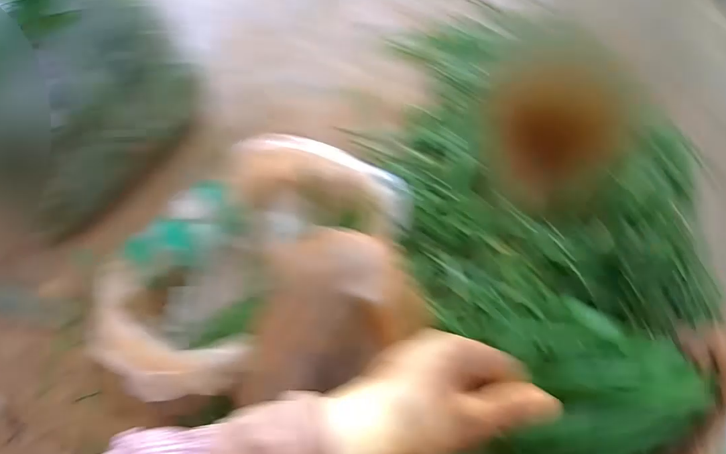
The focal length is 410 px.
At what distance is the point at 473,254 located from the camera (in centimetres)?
76.4

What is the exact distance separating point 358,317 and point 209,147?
70.3cm

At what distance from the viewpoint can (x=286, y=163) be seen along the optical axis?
0.833 meters

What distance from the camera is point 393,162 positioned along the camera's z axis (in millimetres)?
879

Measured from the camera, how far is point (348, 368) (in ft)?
1.086

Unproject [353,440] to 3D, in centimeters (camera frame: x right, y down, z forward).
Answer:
(0.0, 12.4, 22.0)

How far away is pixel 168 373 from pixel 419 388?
47.3 cm

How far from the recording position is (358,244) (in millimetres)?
370

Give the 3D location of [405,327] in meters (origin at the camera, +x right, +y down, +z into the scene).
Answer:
(0.037, 0.081, 0.332)

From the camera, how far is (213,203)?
80.8 centimetres

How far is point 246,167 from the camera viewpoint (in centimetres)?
84.0

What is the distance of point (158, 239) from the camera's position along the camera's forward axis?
2.391 ft

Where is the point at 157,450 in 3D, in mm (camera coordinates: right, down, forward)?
(-140, 159, 233)

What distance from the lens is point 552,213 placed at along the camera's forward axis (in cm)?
77.1

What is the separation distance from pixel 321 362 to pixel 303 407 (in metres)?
0.096
